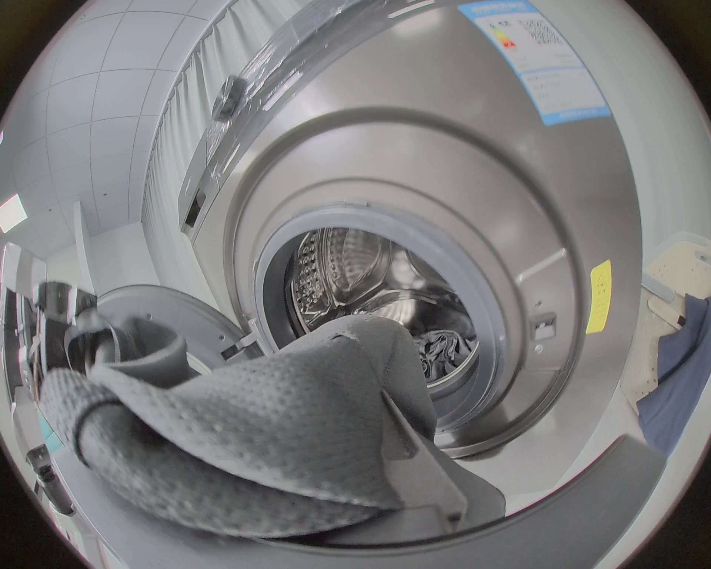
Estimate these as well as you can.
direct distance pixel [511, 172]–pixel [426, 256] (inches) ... 3
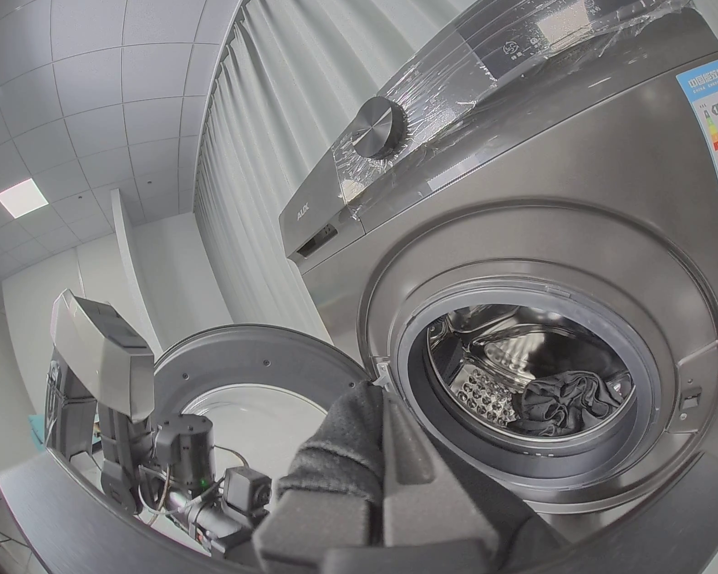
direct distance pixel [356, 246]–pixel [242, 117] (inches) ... 71
